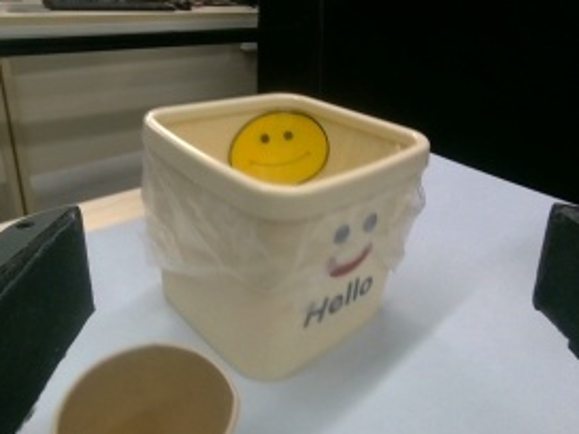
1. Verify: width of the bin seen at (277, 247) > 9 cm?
yes
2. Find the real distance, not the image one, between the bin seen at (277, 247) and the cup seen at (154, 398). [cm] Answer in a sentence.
I get 9.9 cm.
